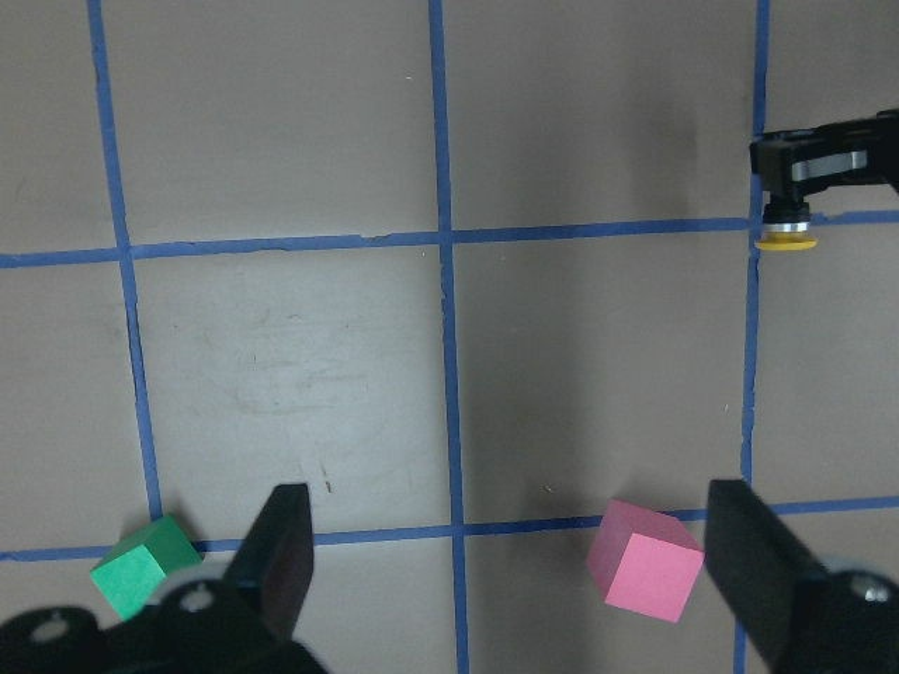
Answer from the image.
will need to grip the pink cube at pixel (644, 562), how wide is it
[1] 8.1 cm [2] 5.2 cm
[1] 8.1 cm
